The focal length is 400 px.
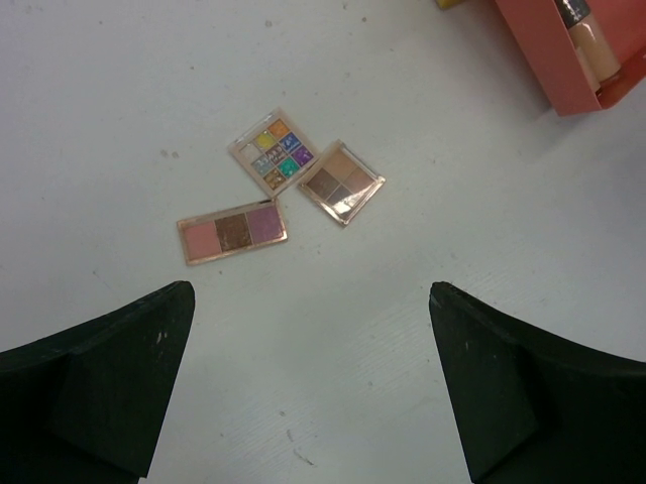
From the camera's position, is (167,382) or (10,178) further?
(10,178)

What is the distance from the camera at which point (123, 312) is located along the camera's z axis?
11.0 centimetres

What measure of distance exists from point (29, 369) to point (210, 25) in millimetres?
450

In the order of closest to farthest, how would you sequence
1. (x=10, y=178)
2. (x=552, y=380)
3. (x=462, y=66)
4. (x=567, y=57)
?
(x=552, y=380), (x=567, y=57), (x=10, y=178), (x=462, y=66)

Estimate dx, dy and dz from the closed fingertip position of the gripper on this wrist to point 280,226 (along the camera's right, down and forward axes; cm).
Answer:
(-4.1, -3.8, 25.6)

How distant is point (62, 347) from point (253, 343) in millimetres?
320

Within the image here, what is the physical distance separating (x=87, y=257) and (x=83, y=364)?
0.358 m

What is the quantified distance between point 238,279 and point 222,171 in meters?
0.114

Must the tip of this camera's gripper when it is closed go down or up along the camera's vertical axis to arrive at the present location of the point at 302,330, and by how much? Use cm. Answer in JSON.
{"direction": "down", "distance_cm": 6.8}

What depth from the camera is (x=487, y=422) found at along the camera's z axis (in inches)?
3.85

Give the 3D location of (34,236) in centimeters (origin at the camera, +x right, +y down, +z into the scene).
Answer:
(-29.0, -1.1, 38.8)

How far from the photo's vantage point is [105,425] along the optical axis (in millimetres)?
92

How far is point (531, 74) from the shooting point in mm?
453

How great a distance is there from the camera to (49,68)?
40.6 cm

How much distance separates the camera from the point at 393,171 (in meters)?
0.427

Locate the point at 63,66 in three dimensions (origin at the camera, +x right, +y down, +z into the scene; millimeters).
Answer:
(-275, -190, 408)

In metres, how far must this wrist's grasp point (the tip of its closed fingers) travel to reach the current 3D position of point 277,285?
0.258

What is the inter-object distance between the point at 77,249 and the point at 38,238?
1.54 inches

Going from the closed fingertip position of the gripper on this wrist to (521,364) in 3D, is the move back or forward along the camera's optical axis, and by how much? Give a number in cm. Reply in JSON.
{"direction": "back", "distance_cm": 6.9}

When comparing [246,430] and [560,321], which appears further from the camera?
[560,321]

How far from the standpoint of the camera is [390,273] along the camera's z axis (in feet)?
1.358

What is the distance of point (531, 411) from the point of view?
76mm

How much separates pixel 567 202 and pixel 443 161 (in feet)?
0.490

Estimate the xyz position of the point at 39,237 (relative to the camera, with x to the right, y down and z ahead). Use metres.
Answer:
(-0.285, -0.010, 0.388)

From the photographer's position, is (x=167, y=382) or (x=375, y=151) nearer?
(x=167, y=382)

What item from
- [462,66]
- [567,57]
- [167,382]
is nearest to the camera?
[167,382]

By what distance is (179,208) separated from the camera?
1.321 ft
